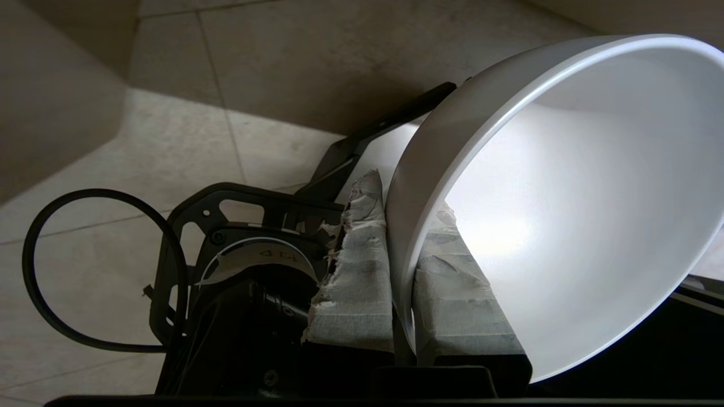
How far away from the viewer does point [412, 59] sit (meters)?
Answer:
Approximately 0.70 m.
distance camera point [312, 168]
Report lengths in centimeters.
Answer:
Approximately 74 cm.
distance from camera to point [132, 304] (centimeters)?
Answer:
Approximately 78 cm.
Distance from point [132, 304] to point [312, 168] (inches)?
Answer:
Approximately 19 in.
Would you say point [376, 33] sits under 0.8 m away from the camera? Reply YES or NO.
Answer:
YES.
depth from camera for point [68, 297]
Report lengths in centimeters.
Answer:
Approximately 74 cm.
